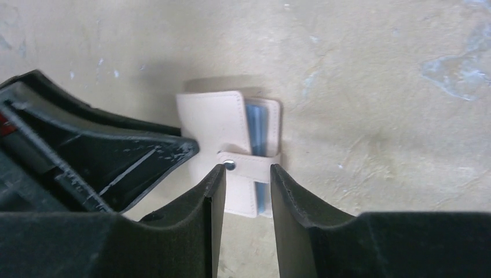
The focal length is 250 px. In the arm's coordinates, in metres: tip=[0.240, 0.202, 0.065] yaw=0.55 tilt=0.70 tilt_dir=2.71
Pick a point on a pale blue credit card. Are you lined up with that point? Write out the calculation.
Pale blue credit card: at (256, 111)
Spot straight below the gripper: (275, 144)
Error right in the image ≈ -0.014 m
Error up in the image ≈ 0.025 m
Image right, in the arm's axes = (cos(yaw), sin(yaw)) = (cos(0.55), sin(0.55)) = (0.853, 0.523)
Image up, in the arm's axes = (-sin(yaw), cos(yaw)) = (-0.523, 0.853)
Move = error right × image right + error up × image up = -0.014 × (0.853, 0.523) + 0.025 × (-0.523, 0.853) = (-0.025, 0.014) m
Target = tip + move = (0.240, 0.202) + (-0.025, 0.014) = (0.215, 0.216) m
Distance to move = √((-0.025)² + 0.014²) = 0.029 m
Lined up (within 0.02 m)? 0.029 ≥ 0.02, so no
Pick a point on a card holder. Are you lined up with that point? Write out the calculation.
Card holder: at (213, 114)
Spot straight below the gripper: (275, 144)
Error right in the image ≈ -0.045 m
Error up in the image ≈ 0.023 m
Image right, in the arm's axes = (cos(yaw), sin(yaw)) = (cos(0.55), sin(0.55)) = (0.853, 0.523)
Image up, in the arm's axes = (-sin(yaw), cos(yaw)) = (-0.523, 0.853)
Move = error right × image right + error up × image up = -0.045 × (0.853, 0.523) + 0.023 × (-0.523, 0.853) = (-0.050, -0.004) m
Target = tip + move = (0.240, 0.202) + (-0.050, -0.004) = (0.190, 0.198) m
Distance to move = √((-0.050)² + (-0.004)²) = 0.050 m
Lined up (within 0.02 m)? 0.050 ≥ 0.02, so no
